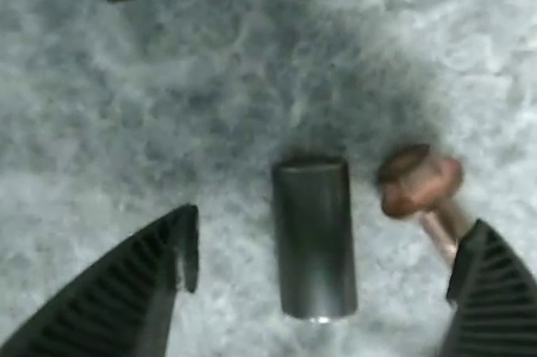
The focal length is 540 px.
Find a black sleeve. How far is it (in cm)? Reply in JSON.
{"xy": [313, 237], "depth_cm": 11.7}
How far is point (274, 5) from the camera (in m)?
0.128
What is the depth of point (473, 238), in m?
0.110
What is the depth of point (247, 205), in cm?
13.0
